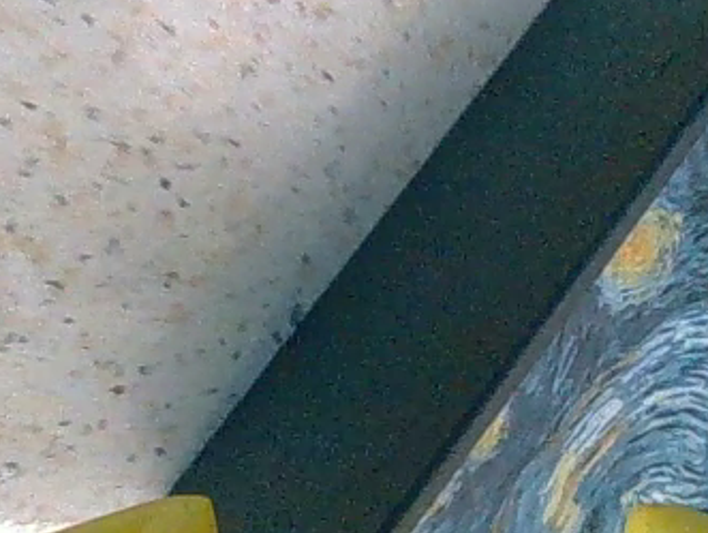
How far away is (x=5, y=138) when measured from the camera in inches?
6.42

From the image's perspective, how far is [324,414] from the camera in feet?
0.52

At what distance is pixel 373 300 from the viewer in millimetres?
169

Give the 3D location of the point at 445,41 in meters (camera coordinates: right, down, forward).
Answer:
(0.021, -0.051, 0.186)

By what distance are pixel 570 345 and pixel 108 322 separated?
0.327 feet

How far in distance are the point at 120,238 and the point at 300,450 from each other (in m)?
0.06

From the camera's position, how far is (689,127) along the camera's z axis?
12.2 cm

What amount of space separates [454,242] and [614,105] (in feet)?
0.13

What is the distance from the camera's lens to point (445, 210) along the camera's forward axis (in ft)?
0.55

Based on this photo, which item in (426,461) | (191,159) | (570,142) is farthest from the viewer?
(191,159)

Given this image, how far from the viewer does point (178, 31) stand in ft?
0.55

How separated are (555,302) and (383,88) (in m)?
0.08

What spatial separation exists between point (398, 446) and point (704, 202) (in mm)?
61

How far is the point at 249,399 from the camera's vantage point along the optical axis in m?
0.19

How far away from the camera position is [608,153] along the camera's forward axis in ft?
0.44

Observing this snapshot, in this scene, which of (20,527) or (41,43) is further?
(20,527)

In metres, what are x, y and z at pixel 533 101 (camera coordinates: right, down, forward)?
(0.036, -0.033, 0.166)

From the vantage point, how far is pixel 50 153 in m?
0.17

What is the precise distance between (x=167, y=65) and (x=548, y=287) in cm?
9.1

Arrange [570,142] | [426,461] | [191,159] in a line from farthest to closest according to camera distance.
[191,159] > [570,142] > [426,461]

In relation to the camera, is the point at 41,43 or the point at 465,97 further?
the point at 465,97

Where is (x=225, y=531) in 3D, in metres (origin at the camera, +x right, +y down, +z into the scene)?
(-0.024, 0.049, 0.158)

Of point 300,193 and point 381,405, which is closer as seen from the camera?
point 381,405
